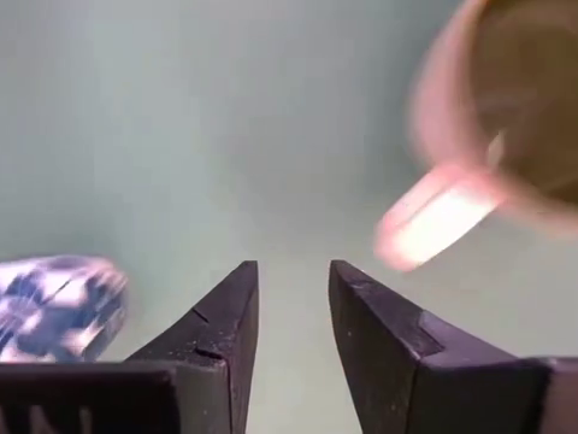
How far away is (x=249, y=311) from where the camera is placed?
79 mm

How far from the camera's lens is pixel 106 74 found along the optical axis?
233 millimetres

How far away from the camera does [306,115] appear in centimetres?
21.3

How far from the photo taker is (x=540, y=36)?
18.3cm

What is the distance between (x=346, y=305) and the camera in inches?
3.62

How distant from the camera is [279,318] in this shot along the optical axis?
0.771 feet

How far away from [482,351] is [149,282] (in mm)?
224

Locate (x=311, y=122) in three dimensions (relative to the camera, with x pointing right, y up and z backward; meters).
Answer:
(0.012, 0.051, -0.213)

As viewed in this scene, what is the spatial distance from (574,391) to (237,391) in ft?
0.157

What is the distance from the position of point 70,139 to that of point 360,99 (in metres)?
0.183

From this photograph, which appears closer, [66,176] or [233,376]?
[233,376]

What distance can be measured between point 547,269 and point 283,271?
13.5 centimetres

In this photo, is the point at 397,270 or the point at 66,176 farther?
the point at 66,176

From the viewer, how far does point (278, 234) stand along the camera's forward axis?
0.227 metres

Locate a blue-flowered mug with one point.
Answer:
(15, 306)

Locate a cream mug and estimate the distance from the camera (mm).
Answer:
(534, 109), 188 mm

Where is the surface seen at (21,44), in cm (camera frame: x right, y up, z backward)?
(-17.3, 11.2, -24.2)

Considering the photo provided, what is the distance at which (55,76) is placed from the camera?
0.789 ft

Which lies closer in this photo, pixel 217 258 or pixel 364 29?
pixel 364 29
